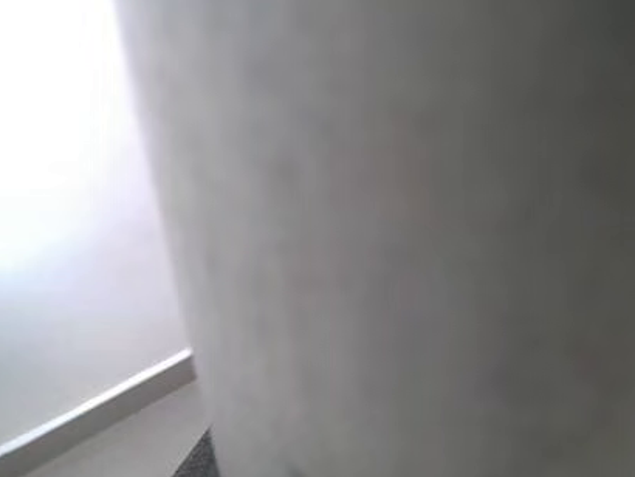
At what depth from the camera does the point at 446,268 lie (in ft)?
0.200

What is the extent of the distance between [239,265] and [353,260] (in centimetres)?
1.4

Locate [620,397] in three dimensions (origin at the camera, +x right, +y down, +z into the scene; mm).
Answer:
(31, 16, 61)

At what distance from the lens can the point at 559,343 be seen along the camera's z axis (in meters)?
0.061

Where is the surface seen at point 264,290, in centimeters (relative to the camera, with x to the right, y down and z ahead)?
(-0.6, 0.6, 6.9)

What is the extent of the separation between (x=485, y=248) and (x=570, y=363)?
0.049 feet

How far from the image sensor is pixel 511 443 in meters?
0.064

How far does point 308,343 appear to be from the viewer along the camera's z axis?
6.7 cm

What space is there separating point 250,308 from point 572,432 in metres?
0.037

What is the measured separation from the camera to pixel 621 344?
60 millimetres

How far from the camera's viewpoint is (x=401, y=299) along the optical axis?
2.46 inches

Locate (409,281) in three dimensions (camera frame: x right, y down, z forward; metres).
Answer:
(0.009, 0.004, 0.062)

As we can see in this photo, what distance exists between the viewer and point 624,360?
0.198ft

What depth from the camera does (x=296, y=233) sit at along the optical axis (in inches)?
2.56

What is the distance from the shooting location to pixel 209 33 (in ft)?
0.212
